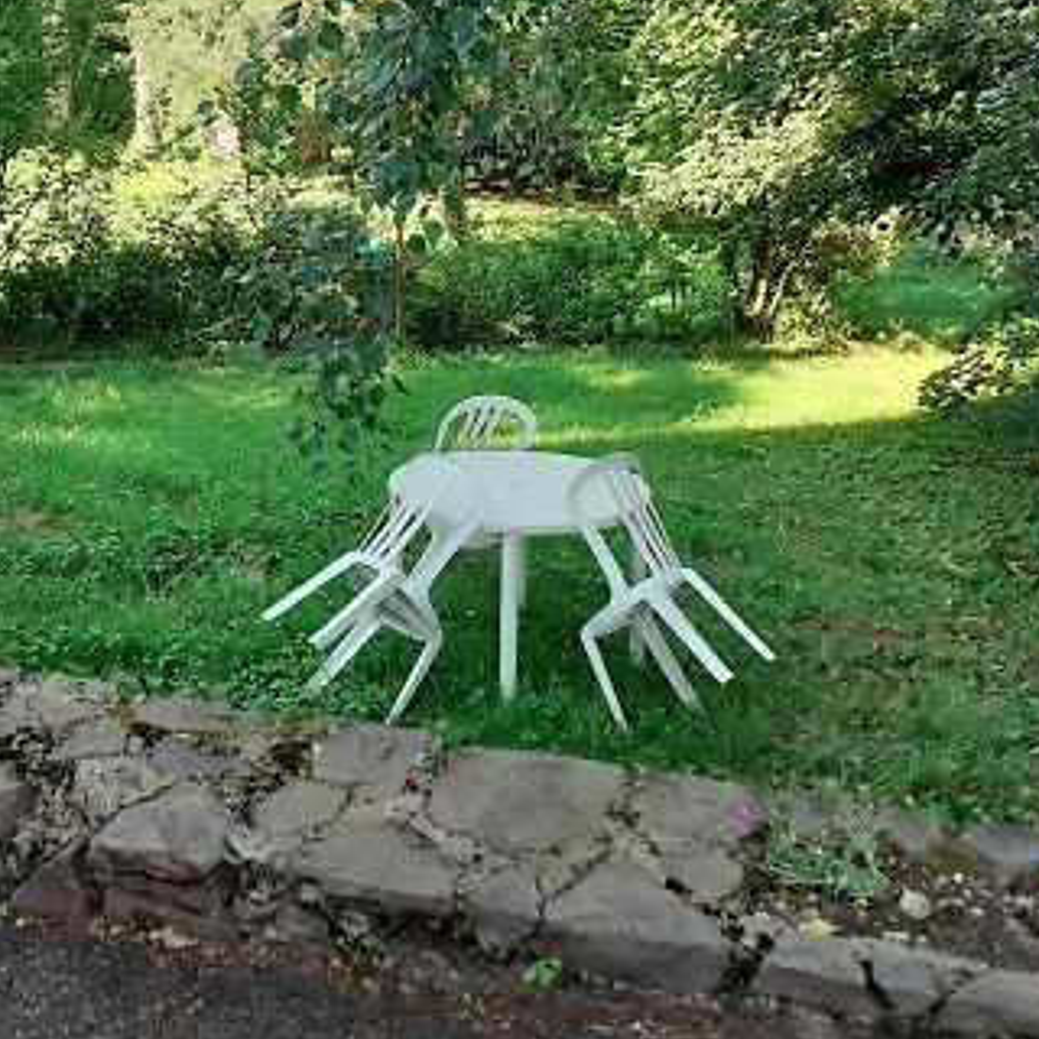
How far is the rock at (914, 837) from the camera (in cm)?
294.7
